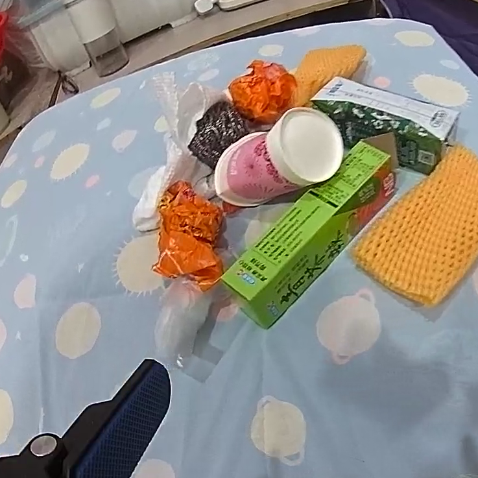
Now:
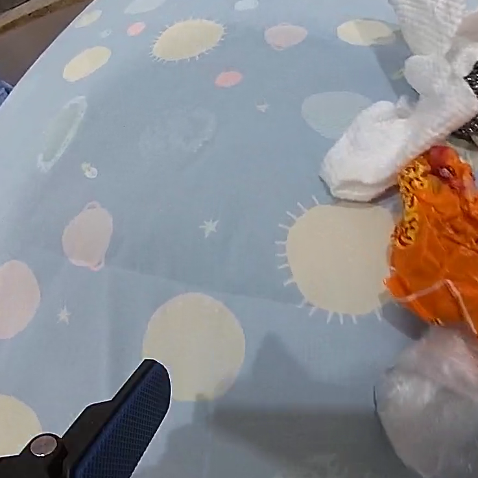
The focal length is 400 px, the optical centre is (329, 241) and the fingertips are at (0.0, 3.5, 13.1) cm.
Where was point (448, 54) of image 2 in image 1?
[179, 125]
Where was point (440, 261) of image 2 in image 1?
[165, 243]
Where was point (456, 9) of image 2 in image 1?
[175, 96]
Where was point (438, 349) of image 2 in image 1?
[174, 291]
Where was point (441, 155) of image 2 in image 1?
[173, 187]
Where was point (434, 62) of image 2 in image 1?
[170, 134]
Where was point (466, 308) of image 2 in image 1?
[175, 262]
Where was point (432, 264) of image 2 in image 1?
[163, 247]
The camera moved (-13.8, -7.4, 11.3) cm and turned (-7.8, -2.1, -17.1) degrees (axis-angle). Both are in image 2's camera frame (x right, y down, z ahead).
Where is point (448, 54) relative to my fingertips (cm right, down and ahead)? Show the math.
Match in image 1: (179, 125)
Lens distortion: too large to triangulate
Estimated depth ~ 18.5 cm
Right of the camera ~ 6.2 cm
Down from the camera ~ -9.7 cm
From the fingertips = (right, down, depth) - fingertips = (6.2, -9.7, 18.5) - (0.0, 3.5, 13.1) = (6.2, -13.2, 5.4) cm
Between the fingers? no
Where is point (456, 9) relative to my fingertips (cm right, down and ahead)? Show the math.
Match in image 1: (175, 96)
Lens distortion: too large to triangulate
Estimated depth ~ 17.3 cm
Right of the camera ~ 6.5 cm
Down from the camera ~ -11.9 cm
From the fingertips = (right, down, depth) - fingertips = (6.5, -11.9, 17.3) - (0.0, 3.5, 13.1) = (6.5, -15.4, 4.2) cm
Between the fingers? no
